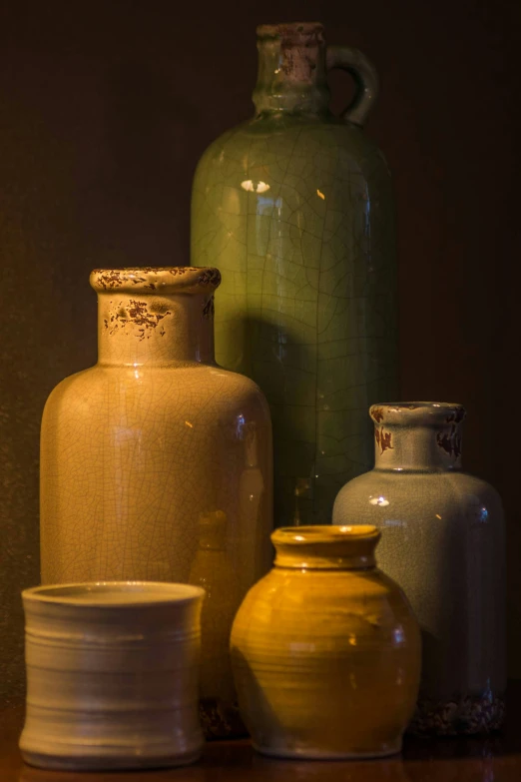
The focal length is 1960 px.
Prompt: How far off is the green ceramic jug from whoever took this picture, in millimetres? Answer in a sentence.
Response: From where the picture was taken, the green ceramic jug is about 1041 mm away.

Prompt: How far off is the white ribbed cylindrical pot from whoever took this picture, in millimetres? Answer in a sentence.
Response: From where the picture was taken, the white ribbed cylindrical pot is about 889 mm away.

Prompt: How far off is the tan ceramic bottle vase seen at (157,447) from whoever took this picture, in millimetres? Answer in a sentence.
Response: From where the picture was taken, the tan ceramic bottle vase seen at (157,447) is about 952 mm away.

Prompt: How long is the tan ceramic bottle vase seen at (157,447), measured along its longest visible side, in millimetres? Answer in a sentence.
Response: The length of the tan ceramic bottle vase seen at (157,447) is about 228 mm.

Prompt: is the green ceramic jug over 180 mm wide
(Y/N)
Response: N

